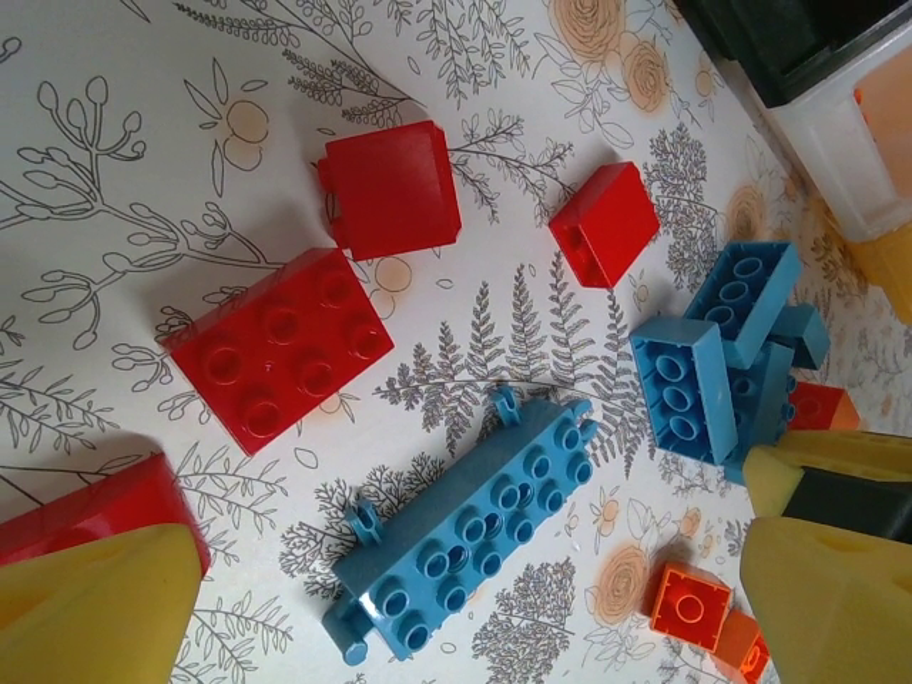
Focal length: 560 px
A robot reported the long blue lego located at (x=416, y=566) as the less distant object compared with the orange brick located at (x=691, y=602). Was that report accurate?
Yes
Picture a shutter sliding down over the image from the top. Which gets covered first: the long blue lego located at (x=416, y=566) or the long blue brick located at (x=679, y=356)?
The long blue brick
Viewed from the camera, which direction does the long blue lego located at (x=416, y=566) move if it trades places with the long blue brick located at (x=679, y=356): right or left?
Right
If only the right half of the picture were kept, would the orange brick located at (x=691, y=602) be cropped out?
No
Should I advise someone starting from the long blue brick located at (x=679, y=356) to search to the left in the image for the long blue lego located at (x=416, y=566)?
Yes
